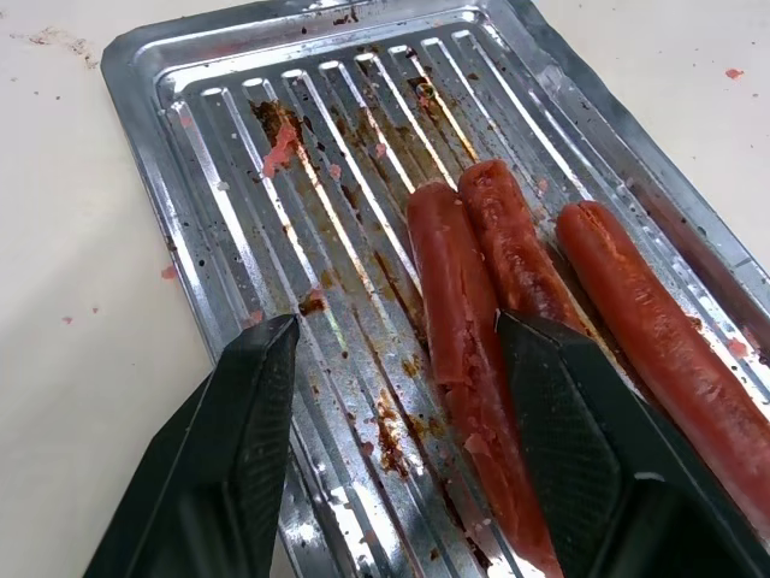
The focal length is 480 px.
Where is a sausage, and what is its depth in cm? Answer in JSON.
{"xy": [463, 349], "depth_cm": 11.0}
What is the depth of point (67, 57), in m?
0.146
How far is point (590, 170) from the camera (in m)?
0.151
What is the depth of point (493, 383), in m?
0.107
